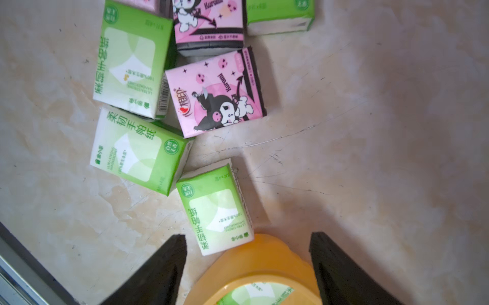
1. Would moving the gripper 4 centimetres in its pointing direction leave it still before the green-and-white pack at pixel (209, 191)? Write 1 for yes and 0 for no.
1
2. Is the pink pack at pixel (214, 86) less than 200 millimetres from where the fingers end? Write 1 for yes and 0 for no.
1
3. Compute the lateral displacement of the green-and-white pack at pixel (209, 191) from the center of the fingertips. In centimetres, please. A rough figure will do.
3 centimetres to the left
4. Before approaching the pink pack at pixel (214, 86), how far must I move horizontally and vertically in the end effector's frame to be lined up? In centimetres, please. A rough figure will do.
3 centimetres to the left, 7 centimetres up
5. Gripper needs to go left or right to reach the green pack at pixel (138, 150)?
left
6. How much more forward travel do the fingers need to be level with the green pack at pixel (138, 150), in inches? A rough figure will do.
approximately 3 inches
